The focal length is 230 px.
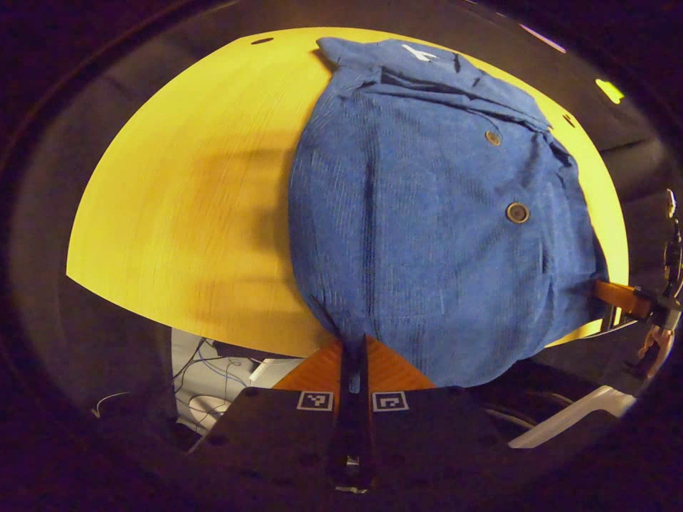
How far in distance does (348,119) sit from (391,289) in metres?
0.169

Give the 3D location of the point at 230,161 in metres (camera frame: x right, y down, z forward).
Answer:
(-0.107, -0.103, 0.181)

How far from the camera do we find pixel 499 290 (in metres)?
0.157

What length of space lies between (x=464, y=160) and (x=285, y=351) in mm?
239

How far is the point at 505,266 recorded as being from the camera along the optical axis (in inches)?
6.27

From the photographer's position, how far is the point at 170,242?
0.171 m

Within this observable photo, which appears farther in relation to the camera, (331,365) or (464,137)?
(464,137)

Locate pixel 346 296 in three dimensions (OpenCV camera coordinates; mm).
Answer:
(3, 30, 142)

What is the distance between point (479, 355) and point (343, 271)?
0.139 meters

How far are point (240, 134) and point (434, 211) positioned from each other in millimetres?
204

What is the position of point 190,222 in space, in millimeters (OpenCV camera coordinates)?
(-138, -35, 173)

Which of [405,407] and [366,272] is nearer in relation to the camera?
[405,407]

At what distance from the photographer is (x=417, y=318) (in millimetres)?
149

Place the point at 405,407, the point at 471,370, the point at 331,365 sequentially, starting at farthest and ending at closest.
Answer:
the point at 471,370
the point at 331,365
the point at 405,407

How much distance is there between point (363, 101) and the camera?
0.560ft

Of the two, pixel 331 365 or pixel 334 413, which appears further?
pixel 331 365

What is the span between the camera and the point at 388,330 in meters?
0.146

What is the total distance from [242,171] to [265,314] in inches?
5.56

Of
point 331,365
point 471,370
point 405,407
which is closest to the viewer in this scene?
point 405,407

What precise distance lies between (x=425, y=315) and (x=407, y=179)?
0.384 feet

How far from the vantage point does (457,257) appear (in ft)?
0.520

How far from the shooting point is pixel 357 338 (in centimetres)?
13.7

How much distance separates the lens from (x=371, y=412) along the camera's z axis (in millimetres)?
61
